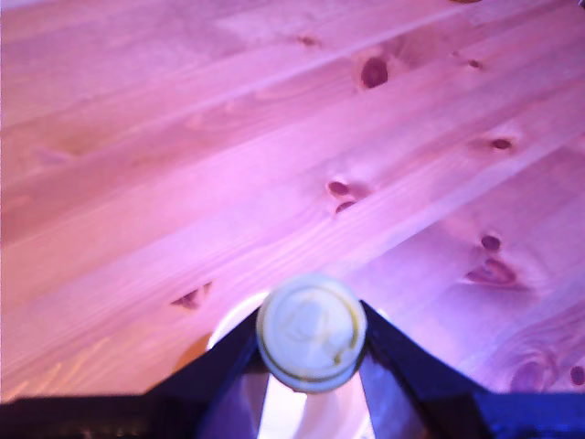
### Width across the capsule near (312, 333), please. Roughly is fine. Don't use digits.
Three centimetres

### From this vantage point, how far off is the capsule near (312, 333)? Roughly is fine. Don't use digits.
Eleven centimetres

